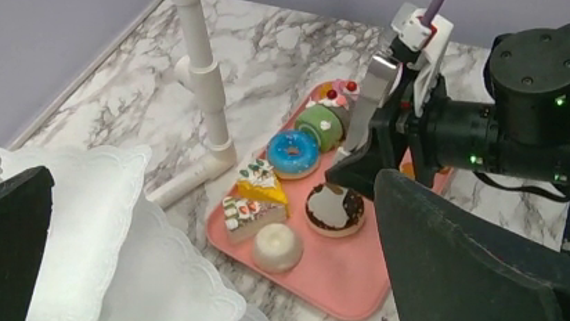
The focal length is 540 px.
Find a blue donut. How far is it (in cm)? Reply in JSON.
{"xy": [292, 151], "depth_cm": 69.1}
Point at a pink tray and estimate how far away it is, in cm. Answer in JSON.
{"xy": [341, 278], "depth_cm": 58.4}
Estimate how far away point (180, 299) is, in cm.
45.4
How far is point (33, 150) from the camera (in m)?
0.431
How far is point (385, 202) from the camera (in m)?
0.141
